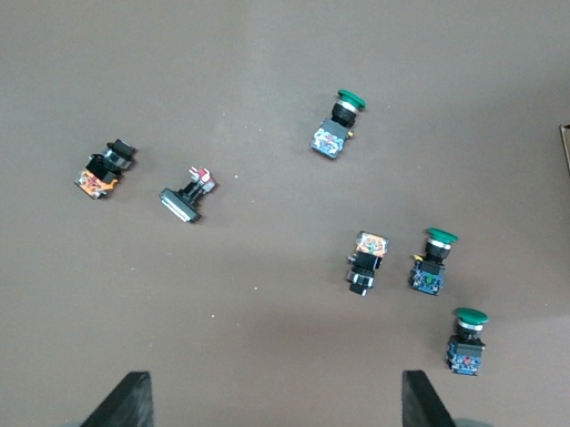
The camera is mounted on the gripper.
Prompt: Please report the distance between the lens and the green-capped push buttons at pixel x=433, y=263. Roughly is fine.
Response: 514 mm

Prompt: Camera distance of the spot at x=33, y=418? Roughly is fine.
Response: 589 mm

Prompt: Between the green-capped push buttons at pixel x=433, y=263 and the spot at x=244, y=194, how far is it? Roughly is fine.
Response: 249 mm

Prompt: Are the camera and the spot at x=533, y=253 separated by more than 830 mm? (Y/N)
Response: N

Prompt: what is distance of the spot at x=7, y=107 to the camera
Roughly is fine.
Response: 569 mm

